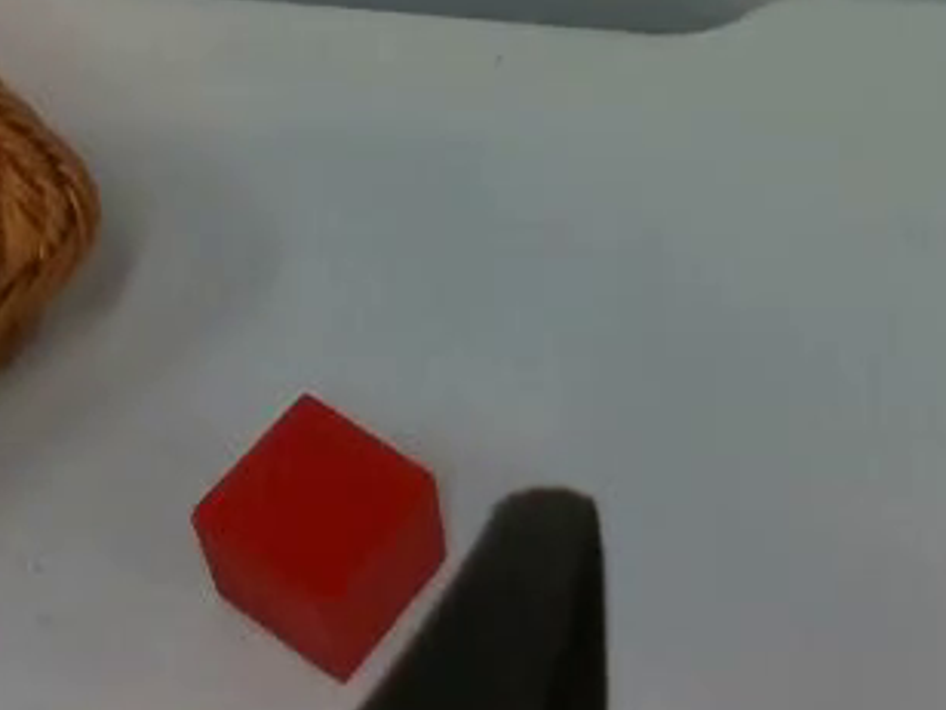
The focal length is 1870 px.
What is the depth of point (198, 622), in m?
0.548
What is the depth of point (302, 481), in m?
0.525
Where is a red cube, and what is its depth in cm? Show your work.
Pixel: (317, 530)
Edge pixels: (253, 617), (389, 446)
Apparent span = √((389 - 253)² + (617 - 446)²) = 218 px
Physical span ≈ 6.2 cm
Depth = focal length × physical span / apparent span = 1870 × 6.2 / 218 = 53.2 cm
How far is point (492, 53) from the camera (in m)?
0.706
